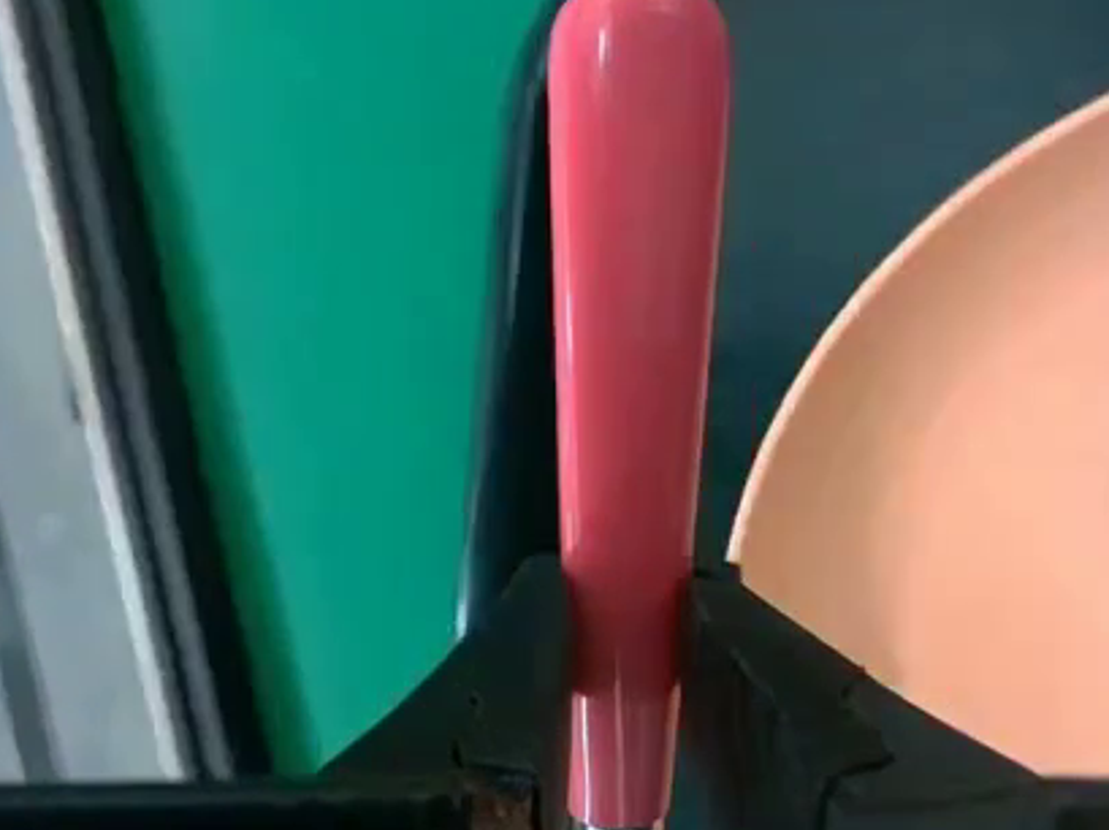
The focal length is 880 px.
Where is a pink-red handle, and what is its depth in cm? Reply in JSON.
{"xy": [635, 329], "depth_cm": 8.4}
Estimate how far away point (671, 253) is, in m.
0.081
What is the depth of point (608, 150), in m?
0.078
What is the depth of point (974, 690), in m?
0.192
